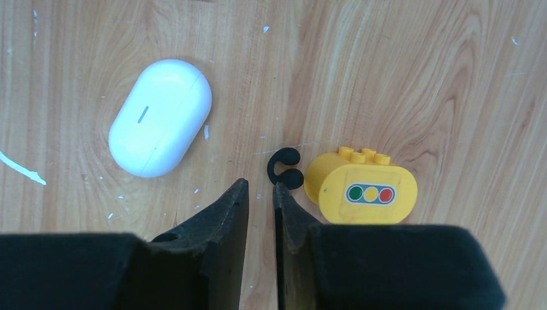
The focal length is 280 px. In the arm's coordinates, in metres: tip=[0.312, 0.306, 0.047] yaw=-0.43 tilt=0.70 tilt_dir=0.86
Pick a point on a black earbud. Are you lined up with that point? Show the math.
Black earbud: at (288, 155)
Spot straight below the gripper: (251, 171)
Error right in the picture ≈ 0.022 m
Error up in the picture ≈ 0.011 m
Picture right, in the arm's axes = (cos(yaw), sin(yaw)) = (cos(-0.43), sin(-0.43)) = (0.909, -0.417)
Picture up, in the arm's axes = (-sin(yaw), cos(yaw)) = (0.417, 0.909)
Move = error right × picture right + error up × picture up = 0.022 × (0.909, -0.417) + 0.011 × (0.417, 0.909) = (0.025, 0.001) m
New position = tip + move = (0.312, 0.306) + (0.025, 0.001) = (0.337, 0.307) m
Distance to move = √(0.025² + 0.001²) = 0.025 m
Lined up (within 0.02 m)? 0.025 ≥ 0.02, so no
